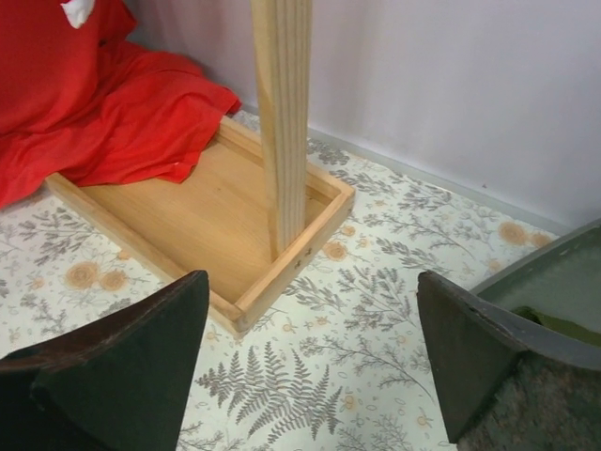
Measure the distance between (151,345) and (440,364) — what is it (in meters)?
0.08

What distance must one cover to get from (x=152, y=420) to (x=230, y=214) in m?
0.48

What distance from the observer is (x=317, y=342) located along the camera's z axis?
47.2 centimetres

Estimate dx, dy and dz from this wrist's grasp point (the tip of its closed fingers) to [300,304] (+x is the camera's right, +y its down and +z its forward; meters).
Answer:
(-0.004, 0.078, 0.350)

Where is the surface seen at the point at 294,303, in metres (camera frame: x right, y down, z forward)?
(-0.007, 0.096, 0.500)

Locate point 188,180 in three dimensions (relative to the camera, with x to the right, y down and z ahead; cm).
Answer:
(-16.5, -6.5, 60.6)

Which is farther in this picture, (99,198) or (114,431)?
(99,198)

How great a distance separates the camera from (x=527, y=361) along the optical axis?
70 mm

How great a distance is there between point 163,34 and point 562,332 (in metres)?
0.74

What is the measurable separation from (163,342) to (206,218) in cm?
47.3

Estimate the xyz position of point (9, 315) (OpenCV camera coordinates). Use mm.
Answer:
(-341, 105, 484)

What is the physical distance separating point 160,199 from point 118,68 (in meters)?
0.24

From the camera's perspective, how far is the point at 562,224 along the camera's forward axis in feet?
1.92

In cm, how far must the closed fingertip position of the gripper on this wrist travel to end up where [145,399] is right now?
7.1

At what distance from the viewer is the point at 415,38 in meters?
0.51

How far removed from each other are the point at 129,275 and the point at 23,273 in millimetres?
130

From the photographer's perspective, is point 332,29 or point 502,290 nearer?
point 502,290

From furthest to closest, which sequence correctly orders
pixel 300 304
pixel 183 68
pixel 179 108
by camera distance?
1. pixel 183 68
2. pixel 179 108
3. pixel 300 304

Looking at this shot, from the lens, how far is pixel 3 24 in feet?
1.65

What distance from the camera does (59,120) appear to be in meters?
0.58

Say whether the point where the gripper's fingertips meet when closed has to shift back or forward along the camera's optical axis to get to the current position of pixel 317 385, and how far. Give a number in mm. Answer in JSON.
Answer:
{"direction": "forward", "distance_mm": 294}

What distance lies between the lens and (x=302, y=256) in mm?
496

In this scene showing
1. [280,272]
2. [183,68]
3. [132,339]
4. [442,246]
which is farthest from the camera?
[183,68]

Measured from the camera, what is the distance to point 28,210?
57.3cm

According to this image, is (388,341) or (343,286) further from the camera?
(343,286)

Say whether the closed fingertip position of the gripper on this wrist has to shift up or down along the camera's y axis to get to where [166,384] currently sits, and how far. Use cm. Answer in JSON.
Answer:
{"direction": "down", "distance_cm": 2.3}

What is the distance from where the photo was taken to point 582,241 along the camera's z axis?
0.51 m
